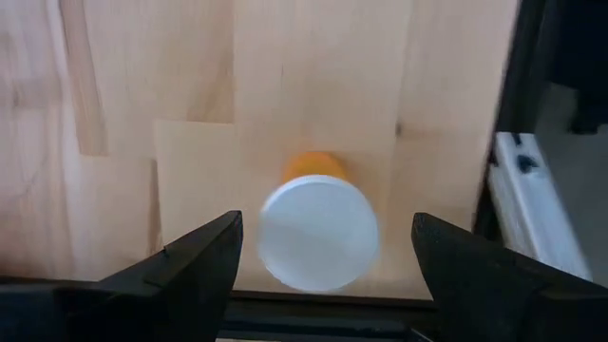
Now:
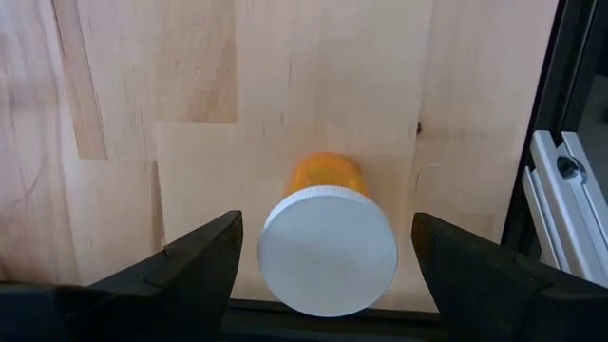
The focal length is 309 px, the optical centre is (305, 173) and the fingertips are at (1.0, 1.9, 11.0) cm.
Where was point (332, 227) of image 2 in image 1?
[323, 210]
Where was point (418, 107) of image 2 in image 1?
[397, 109]
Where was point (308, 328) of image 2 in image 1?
[301, 314]
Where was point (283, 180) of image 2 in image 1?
[275, 177]
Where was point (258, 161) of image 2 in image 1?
[252, 159]
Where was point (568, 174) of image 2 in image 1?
[527, 170]
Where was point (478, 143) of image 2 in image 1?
[449, 143]
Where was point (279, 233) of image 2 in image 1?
[276, 216]
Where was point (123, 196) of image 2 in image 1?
[121, 192]
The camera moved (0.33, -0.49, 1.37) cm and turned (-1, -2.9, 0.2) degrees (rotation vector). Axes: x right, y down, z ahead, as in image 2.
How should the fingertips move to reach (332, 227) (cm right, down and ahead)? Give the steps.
Match in image 1: (323, 210)
Lens distortion: small
With the camera's turn undone = (323, 210) rotated by (1, 2.9, -0.2) degrees = (339, 205)
Shift in y = 205 − 227 = -22 px
Pixels from centre = 205 − 173 = 32 px
Depth = (focal length × move down − pixels from centre × move ahead) ÷ shift = (309 × (-0.49) − 32 × 1.37) ÷ (-22) = (-151.41 − 43.84) ÷ (-22) = -195.25 ÷ (-22) = 8.9 cm
Right of the camera = (x − centre x) × depth ÷ focal length = (332 − 305) × 8.9 ÷ 309 = 0.8 cm
Down from the camera = (y − centre y) × depth ÷ focal length = (227 − 173) × 8.9 ÷ 309 = 1.6 cm
Offset = (right, down, depth) − fingertips = (0.8, 1.6, 8.9) − (1.0, 1.9, 11.0) = (-0.2, -0.3, -2.1) cm
Between the fingers? maybe
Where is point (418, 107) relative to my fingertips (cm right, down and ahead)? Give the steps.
Match in image 1: (397, 109)
Lens distortion: small
With the camera's turn undone = (397, 109) rotated by (1, 2.9, -0.2) degrees = (414, 102)
Shift in y = 102 − 107 = -5 px, too small to triangulate
Depth by eye ≈ 14.3 cm
Right of the camera = (x − centre x) × depth ÷ focal length = (418 − 305) × 14.3 ÷ 309 = 5.2 cm
Down from the camera = (y − centre y) × depth ÷ focal length = (107 − 173) × 14.3 ÷ 309 = -3.1 cm
Offset = (right, down, depth) − fingertips = (5.2, -3.1, 14.3) − (1.0, 1.9, 11.0) = (4.2, -5.0, 3.3) cm
Between the fingers? no
